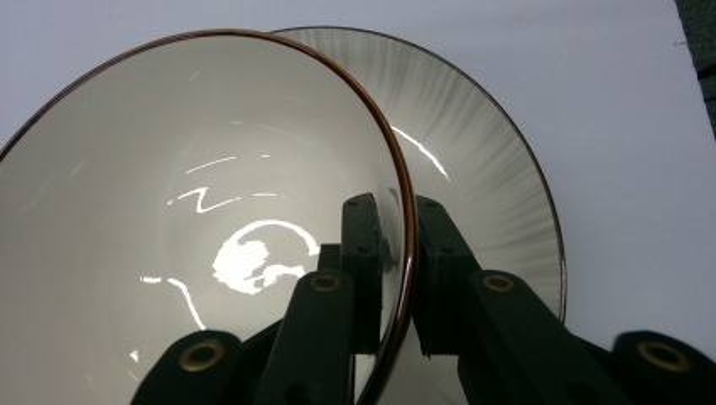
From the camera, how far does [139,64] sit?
8.4cm

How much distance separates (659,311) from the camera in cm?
11.5

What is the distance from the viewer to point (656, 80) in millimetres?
140

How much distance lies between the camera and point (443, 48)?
0.543 feet

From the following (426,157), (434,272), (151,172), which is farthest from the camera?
(426,157)

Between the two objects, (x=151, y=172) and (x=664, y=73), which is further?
(x=664, y=73)

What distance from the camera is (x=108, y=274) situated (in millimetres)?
103

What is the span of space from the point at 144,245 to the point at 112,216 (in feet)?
0.05

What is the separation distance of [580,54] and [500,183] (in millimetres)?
75

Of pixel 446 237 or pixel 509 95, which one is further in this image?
pixel 509 95

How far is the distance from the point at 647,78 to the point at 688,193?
0.05m

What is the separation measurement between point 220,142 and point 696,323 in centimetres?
15.5

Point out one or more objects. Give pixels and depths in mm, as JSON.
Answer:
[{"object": "plate", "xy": [471, 127], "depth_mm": 128}, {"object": "bowl", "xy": [169, 169], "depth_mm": 109}]

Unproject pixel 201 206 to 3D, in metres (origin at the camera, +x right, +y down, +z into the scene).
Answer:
(-0.052, 0.002, 0.122)

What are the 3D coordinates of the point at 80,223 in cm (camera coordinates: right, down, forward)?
(-7.3, 0.6, 9.6)

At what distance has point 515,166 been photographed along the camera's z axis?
119mm

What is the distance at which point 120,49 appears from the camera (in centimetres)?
21.2

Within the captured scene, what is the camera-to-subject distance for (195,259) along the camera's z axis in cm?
12.2
